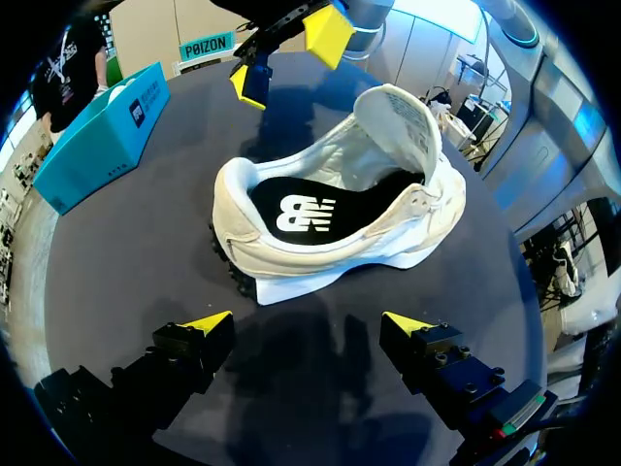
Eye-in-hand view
The depth at the spot at <203, 282> is 0.186 meters.
The camera sees the shoe seen at <340, 222> at a depth of 0.159 meters.
Along the camera's viewing axis, the spot at <345, 290> is 0.194 meters out.
The spot at <316, 215> sits 0.155 meters from the camera.
The camera's distance to the spot at <203, 326> comes out to 0.075 meters.
The depth of the spot at <441, 112> is 1.557 meters.
